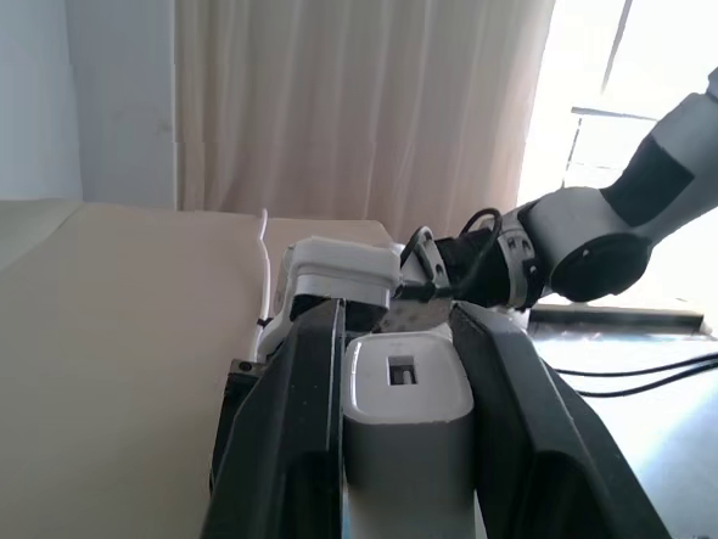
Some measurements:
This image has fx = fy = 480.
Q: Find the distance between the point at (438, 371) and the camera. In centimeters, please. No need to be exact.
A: around 8 cm
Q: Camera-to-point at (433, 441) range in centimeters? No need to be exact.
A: around 7 cm
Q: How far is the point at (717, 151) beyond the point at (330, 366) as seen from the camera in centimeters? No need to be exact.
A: around 21 cm
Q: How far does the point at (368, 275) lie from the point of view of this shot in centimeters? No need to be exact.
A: around 20 cm
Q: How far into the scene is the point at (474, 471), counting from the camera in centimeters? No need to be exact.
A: around 8 cm
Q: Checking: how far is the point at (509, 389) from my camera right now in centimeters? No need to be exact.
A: around 7 cm
